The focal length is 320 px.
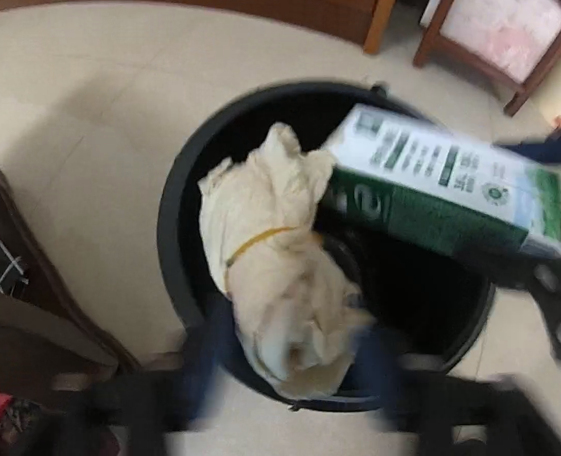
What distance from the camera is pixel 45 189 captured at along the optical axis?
449mm

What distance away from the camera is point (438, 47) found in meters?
0.57

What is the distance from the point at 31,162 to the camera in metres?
0.47

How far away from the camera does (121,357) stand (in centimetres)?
27.9

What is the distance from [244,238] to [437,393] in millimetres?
84

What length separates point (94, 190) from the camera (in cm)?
45.4

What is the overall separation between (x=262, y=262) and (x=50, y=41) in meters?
1.04

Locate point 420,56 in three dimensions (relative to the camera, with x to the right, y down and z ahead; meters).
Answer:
(0.328, -0.402, 0.609)

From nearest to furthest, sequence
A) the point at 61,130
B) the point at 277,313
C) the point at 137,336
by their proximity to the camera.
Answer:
the point at 277,313
the point at 137,336
the point at 61,130

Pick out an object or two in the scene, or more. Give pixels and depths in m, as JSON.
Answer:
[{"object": "small wooden side table", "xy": [514, 1], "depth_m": 0.384}, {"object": "cream crumpled bag", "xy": [277, 253], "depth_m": 0.109}, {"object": "round black trash bin", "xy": [174, 233], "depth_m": 0.186}, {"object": "carton", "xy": [442, 187], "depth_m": 0.124}]

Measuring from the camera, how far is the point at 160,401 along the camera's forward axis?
6.5 centimetres

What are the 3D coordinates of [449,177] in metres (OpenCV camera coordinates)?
(0.076, -0.022, 0.125)

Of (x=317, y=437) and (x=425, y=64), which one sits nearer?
(x=317, y=437)

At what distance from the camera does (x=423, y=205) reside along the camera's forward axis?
0.431 feet

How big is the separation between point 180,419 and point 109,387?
0.84 inches

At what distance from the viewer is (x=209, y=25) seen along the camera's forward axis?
2.126 feet

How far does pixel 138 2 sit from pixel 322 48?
23.38 inches

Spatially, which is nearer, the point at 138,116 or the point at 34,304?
the point at 34,304
